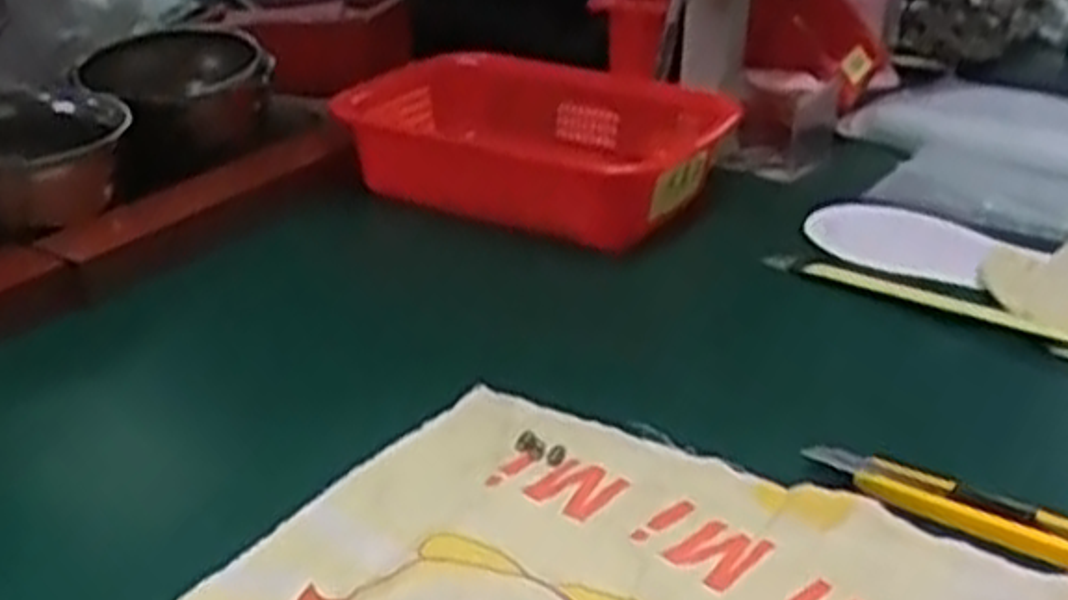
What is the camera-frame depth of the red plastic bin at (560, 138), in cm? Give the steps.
Edges: (328, 104), (705, 183)
True size parallel to the image plane ≈ 24.2 cm
Size in pixels = √((705 − 328)² + (183 − 104)²) = 385 px
Focal length ≈ 1280 px
Depth = focal length × true size ÷ size in pixels = 1280 × 24.2 ÷ 385 = 80.5 cm
